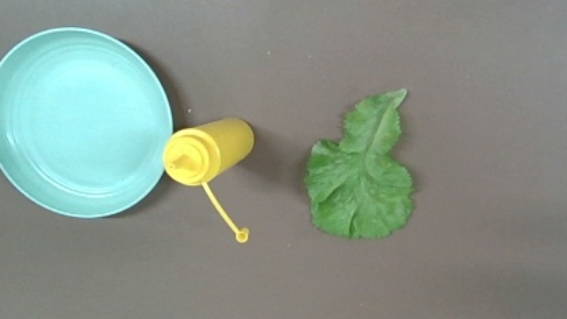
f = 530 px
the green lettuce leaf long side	14.5 centimeters
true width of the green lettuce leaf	9.7 centimeters
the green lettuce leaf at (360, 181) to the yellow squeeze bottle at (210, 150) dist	18.8 centimeters
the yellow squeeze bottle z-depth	42.4 centimeters
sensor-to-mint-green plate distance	56.4 centimeters
